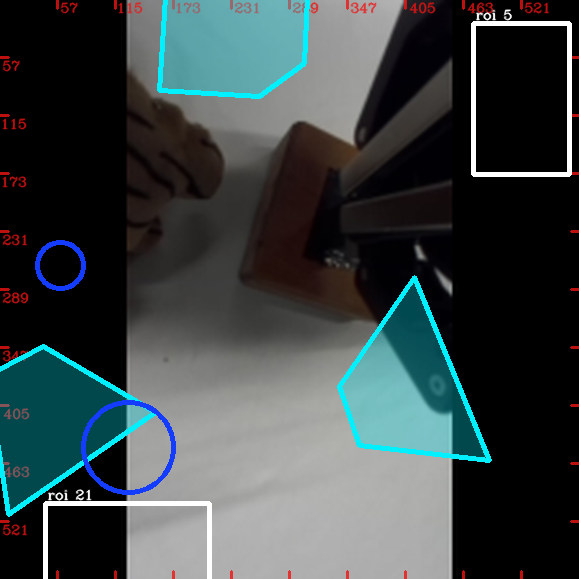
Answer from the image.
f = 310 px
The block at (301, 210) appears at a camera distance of 0.163 m.
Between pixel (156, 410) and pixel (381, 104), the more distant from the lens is pixel (156, 410).
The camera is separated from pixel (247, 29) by 0.191 m.
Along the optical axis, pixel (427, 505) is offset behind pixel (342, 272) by 0.063 m.
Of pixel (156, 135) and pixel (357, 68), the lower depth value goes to pixel (156, 135).
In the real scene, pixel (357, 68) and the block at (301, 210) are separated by 0.129 m, point to point.
